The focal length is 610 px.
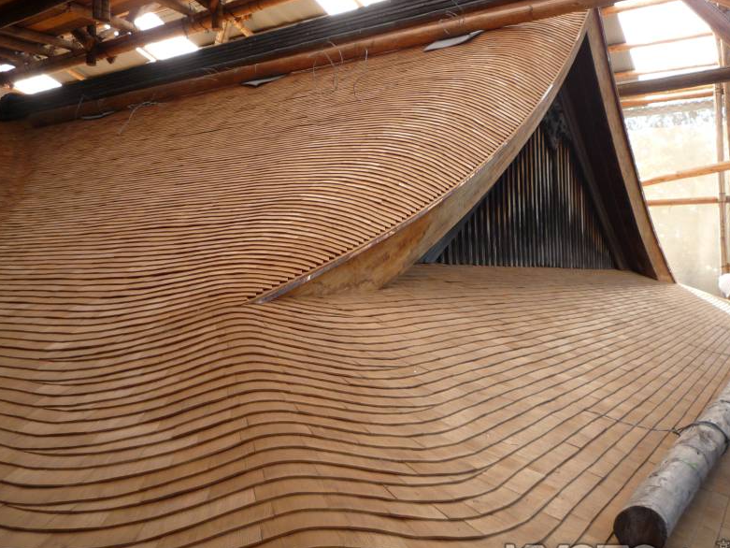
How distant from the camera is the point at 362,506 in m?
1.21

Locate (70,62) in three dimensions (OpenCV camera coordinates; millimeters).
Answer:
(-3138, -2256, 6343)

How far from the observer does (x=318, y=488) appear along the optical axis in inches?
47.5

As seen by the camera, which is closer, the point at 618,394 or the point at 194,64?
the point at 618,394

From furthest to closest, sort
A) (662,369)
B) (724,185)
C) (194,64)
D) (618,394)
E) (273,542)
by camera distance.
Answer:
(724,185) → (194,64) → (662,369) → (618,394) → (273,542)

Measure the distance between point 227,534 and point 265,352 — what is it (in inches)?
22.1

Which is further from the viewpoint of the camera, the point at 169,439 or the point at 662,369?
the point at 662,369

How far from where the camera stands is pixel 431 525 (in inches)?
48.6

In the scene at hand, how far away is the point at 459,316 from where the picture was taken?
7.92ft

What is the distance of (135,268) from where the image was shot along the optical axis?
2.20m

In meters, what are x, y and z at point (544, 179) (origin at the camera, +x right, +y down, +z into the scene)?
(1.22, -0.65, 4.21)

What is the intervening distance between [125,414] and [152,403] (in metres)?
0.07

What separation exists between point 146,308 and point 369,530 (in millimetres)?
1116

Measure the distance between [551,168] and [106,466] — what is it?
3721mm

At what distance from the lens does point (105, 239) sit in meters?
2.54

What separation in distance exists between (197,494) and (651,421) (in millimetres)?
1513

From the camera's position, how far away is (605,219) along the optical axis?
17.1ft

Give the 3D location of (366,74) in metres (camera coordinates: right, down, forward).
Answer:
(0.01, -1.25, 3.80)

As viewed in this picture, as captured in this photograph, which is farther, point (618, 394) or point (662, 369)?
point (662, 369)

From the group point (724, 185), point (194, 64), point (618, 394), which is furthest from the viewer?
point (724, 185)

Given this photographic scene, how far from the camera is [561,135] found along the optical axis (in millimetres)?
4369

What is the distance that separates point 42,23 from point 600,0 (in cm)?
528

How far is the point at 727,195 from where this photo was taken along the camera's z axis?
1047 cm
